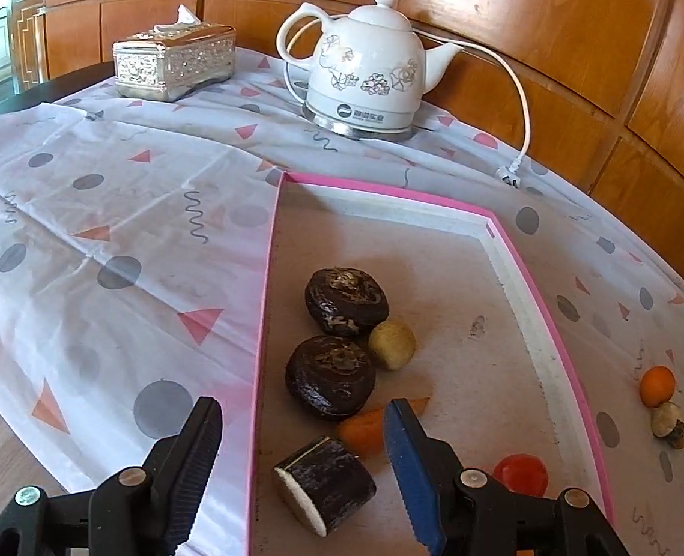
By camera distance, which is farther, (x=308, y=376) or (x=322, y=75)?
(x=322, y=75)

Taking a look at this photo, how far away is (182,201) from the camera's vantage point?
0.889 feet

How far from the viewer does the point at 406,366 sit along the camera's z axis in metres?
0.203

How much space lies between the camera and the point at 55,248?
0.667 ft

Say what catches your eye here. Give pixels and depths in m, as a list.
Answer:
- pink tray (568, 370): 0.195 m
- teapot (363, 69): 0.376 m
- cloth (93, 226): 0.228 m
- red fruit (520, 474): 0.147 m
- small pale ball (392, 344): 0.185 m
- tissue box (175, 60): 0.403 m

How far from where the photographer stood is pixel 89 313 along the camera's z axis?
0.176 metres

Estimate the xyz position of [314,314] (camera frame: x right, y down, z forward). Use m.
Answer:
(-0.015, 0.020, 0.198)

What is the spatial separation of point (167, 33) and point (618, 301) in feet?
2.213

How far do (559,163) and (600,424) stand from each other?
1.365ft

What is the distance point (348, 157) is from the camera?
365 millimetres

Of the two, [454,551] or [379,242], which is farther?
[379,242]

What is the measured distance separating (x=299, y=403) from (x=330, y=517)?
0.060 m

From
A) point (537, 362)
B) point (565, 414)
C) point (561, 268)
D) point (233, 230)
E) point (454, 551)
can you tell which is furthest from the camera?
point (561, 268)

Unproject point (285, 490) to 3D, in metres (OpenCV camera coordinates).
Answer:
(-0.020, 0.083, 0.126)

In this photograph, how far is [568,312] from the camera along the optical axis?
288mm

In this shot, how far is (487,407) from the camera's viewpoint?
19.5 cm

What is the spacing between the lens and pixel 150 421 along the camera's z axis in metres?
0.147

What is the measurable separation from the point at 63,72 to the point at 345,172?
44.52 inches
